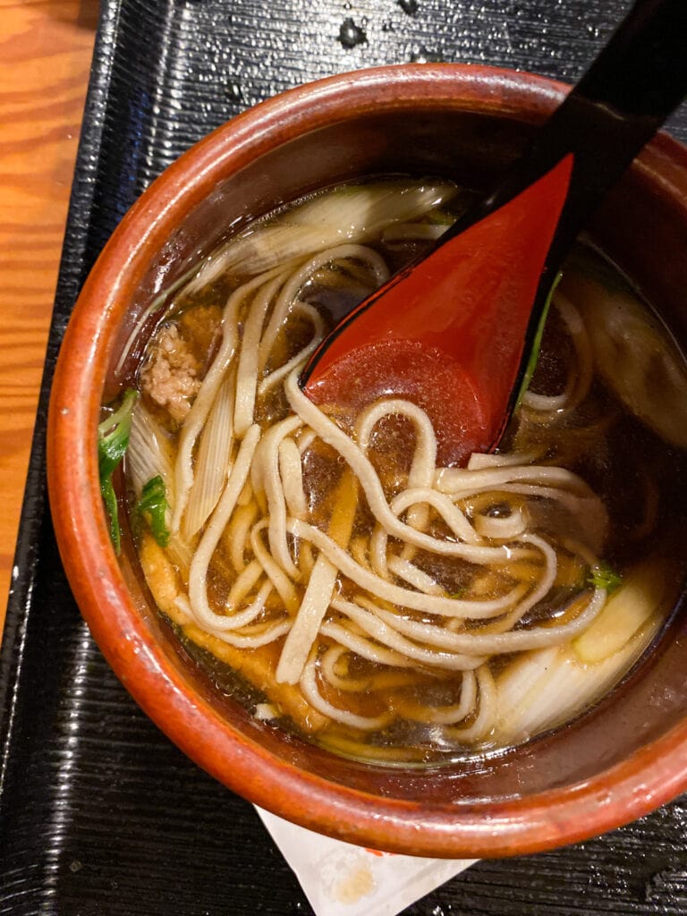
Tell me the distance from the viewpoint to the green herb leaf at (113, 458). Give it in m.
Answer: ~0.211 m
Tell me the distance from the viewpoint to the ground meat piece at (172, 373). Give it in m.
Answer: ~0.227 m
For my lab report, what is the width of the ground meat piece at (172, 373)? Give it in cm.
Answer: ~1.2 cm
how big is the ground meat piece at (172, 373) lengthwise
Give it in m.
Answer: ~0.021 m
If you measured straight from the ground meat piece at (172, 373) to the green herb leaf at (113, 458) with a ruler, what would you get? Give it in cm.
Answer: ~2.5 cm
